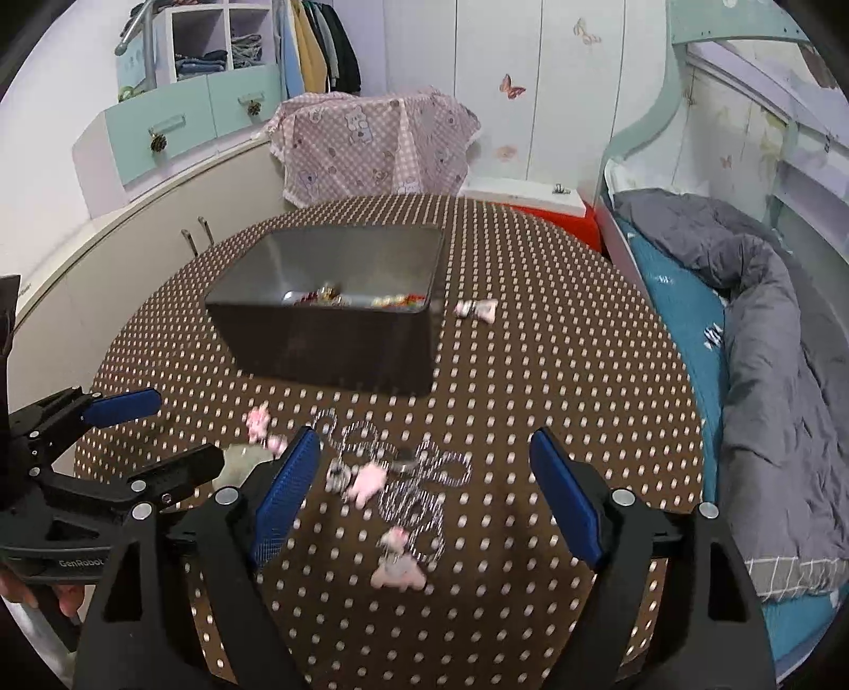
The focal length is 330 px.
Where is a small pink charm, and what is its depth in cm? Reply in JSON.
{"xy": [479, 308], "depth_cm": 24.4}
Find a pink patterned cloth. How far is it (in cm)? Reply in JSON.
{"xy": [371, 144], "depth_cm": 86.5}
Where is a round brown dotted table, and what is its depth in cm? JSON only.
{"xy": [556, 371], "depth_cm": 20.7}
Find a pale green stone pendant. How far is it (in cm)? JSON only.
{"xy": [236, 466], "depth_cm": 15.3}
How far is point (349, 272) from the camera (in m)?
0.25
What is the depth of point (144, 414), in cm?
15.0
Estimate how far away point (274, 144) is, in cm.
86.0
